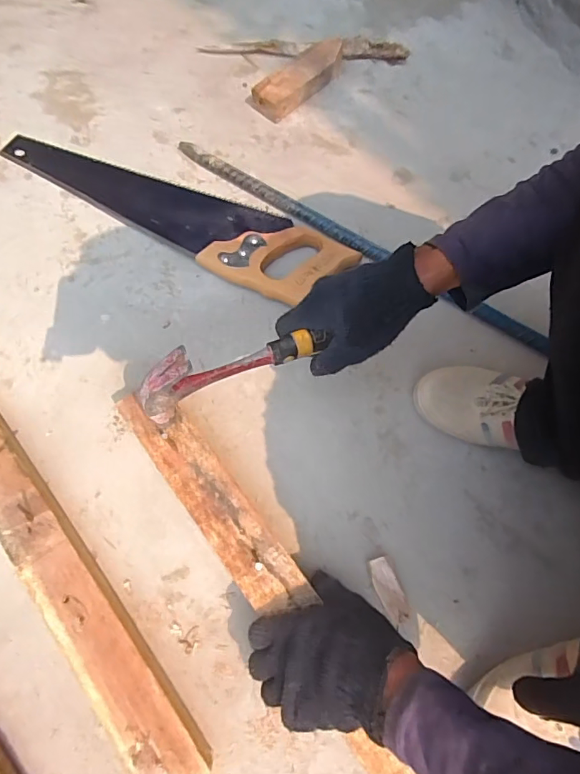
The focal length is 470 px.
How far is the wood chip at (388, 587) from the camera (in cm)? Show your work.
Edges: (374, 557), (403, 622)
Actual size: about 7.1 cm
Size in pixels = sqrt((403 - 374)^2 + (622 - 557)^2) = 71 px
Depth = focal length * actual size / size in pixels = 470 * 7.1 / 71 = 47.0 cm
